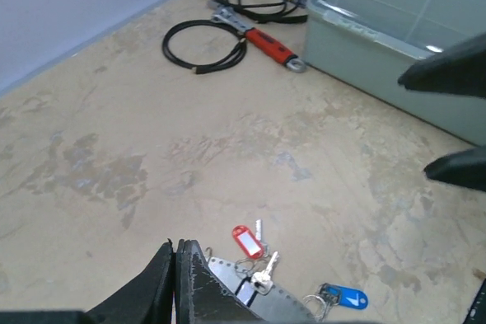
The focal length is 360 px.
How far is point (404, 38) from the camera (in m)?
0.485
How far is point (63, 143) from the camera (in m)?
0.531
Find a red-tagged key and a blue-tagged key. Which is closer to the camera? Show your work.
Red-tagged key: pixel (247, 236), depth ≈ 44.4 cm
Blue-tagged key: pixel (344, 297), depth ≈ 40.3 cm
Depths: 40.3 < 44.4
Answer: blue-tagged key
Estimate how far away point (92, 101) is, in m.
0.578
